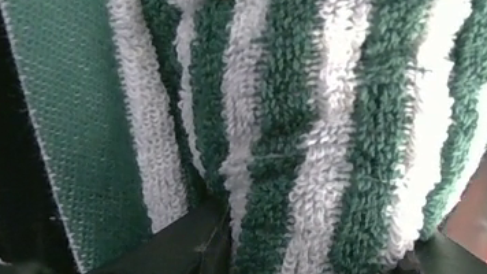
Prompt: Quick one: depth of the striped towel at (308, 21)? Give it in inches. Format: JSON
Response: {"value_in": 3.3}

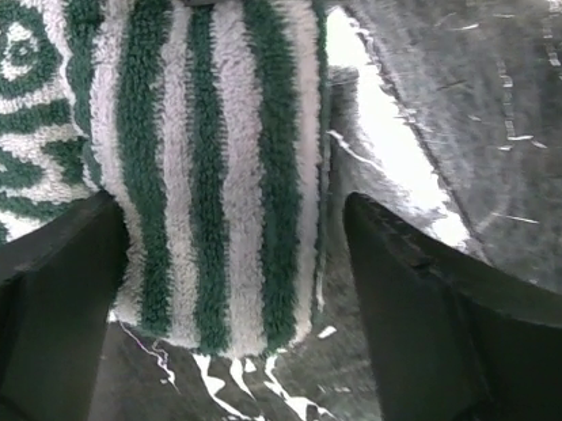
Prompt: Quick one: depth of the striped towel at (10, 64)? Give it in inches. Format: JSON
Response: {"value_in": 6.1}

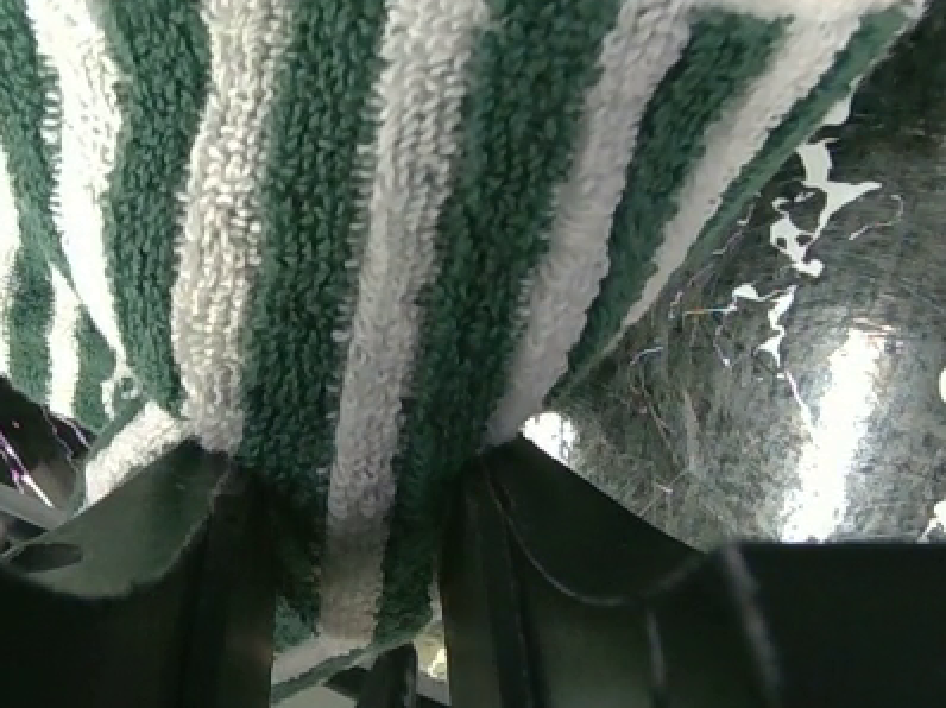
Prompt: Quick one: depth of the striped towel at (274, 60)? Give it in inches. Format: JSON
Response: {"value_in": 3.1}

